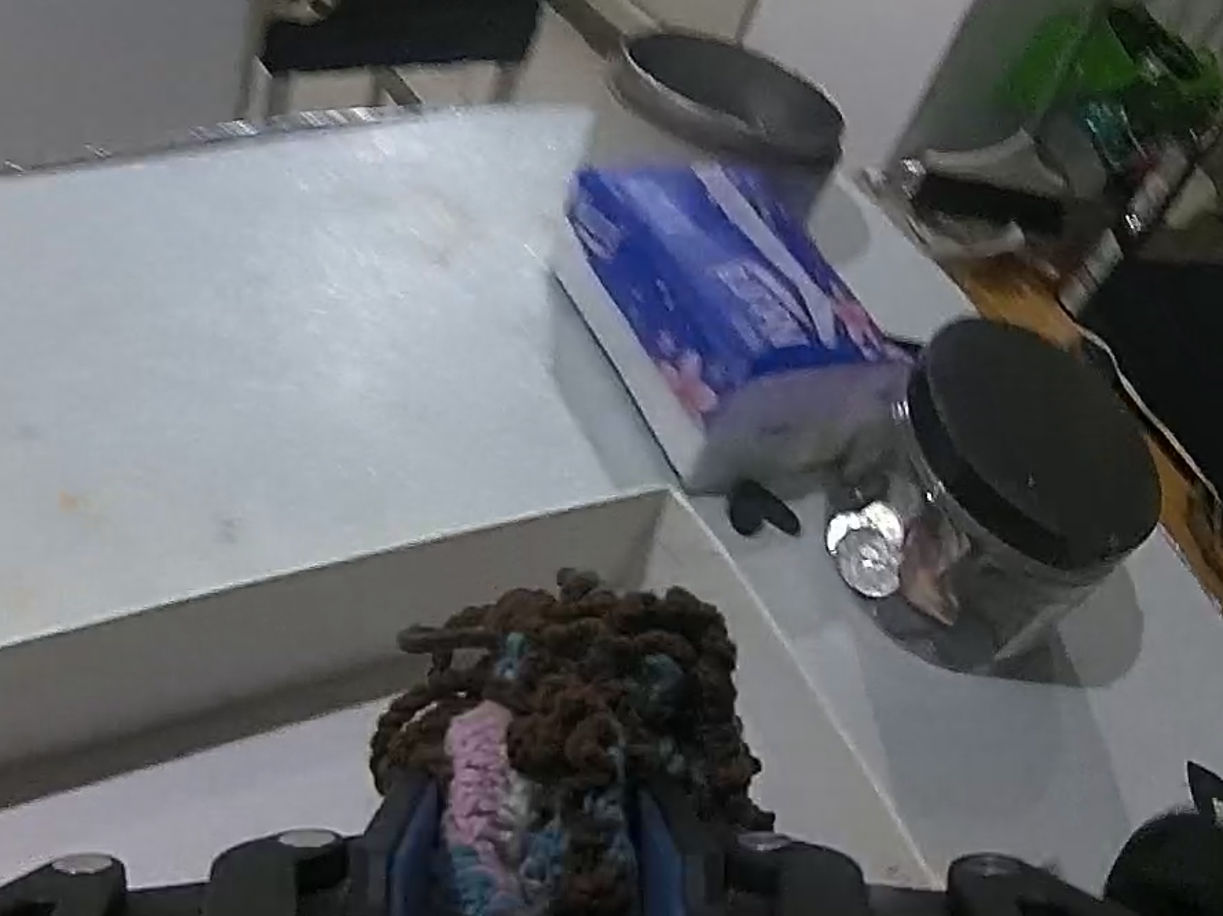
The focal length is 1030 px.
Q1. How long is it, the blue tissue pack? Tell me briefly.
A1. About 5.4 in.

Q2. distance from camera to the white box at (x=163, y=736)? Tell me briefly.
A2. Estimated at 9.7 in.

